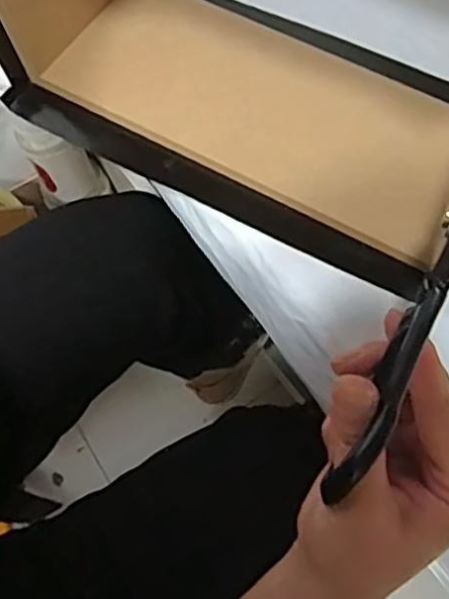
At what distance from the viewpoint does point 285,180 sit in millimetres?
435

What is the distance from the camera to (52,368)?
1.928ft

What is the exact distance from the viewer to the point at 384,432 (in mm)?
250

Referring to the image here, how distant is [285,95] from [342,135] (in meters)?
0.053

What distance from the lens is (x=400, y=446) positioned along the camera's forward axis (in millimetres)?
303

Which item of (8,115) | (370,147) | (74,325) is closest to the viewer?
(370,147)

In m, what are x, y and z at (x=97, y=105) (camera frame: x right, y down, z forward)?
(-0.090, -0.141, 0.474)

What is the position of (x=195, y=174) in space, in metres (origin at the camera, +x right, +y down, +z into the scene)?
(-0.019, -0.088, 0.453)

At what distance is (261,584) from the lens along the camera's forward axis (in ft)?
1.132

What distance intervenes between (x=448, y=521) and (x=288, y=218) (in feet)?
0.724

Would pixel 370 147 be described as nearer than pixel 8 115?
Yes

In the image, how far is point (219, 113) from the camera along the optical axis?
456 mm

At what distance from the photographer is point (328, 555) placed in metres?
0.277

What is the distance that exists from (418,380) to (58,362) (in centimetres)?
38.4

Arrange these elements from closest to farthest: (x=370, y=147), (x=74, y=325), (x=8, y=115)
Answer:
(x=370, y=147)
(x=74, y=325)
(x=8, y=115)

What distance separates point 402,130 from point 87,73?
0.762 feet

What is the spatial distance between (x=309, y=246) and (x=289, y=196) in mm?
37

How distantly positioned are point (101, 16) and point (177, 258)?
8.14 inches

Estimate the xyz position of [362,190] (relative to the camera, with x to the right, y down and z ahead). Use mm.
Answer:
(92, -73, 424)

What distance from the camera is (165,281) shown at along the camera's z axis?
23.15 inches

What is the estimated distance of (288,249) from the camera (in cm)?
42.6

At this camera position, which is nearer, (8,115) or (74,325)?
(74,325)
